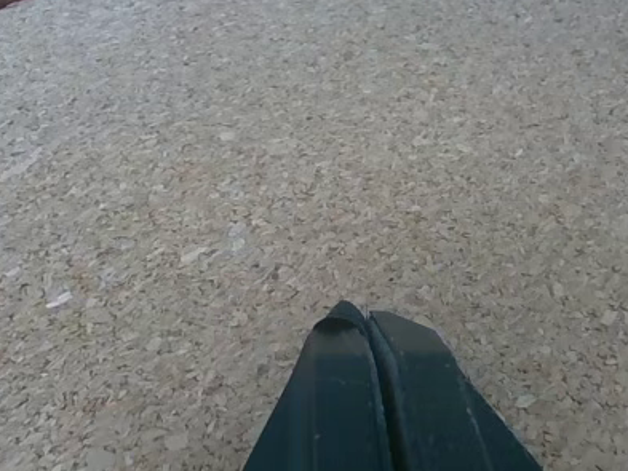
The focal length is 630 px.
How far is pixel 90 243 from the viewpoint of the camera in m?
0.12

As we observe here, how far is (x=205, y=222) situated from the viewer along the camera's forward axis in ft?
0.41

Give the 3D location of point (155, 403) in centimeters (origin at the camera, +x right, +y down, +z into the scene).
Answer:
(-2.5, 2.7, 9.8)

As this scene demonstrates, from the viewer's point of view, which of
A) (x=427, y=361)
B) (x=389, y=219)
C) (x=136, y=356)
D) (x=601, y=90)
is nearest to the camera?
(x=427, y=361)

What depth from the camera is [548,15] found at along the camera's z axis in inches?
7.00

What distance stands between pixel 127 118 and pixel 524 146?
0.298ft

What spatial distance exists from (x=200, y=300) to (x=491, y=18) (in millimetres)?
119

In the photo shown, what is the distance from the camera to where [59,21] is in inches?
7.15

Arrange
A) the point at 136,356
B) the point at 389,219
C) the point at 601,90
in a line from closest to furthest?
the point at 136,356 < the point at 389,219 < the point at 601,90

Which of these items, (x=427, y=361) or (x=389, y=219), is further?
(x=389, y=219)

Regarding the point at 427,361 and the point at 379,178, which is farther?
the point at 379,178

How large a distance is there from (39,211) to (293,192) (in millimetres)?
52

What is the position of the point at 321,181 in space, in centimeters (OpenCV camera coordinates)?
(0.2, -1.1, 13.3)

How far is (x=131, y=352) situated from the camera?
0.10 m

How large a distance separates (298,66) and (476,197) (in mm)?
61

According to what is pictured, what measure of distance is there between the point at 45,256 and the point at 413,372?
0.252 ft

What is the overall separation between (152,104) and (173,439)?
0.09m

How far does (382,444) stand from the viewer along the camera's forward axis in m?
0.07

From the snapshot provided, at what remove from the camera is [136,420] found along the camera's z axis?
96 mm

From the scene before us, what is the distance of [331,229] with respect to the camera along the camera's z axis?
0.12 m

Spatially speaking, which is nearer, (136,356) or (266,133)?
(136,356)

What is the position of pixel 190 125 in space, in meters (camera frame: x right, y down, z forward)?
(-0.028, -0.025, 0.147)

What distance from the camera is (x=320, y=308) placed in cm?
11.0
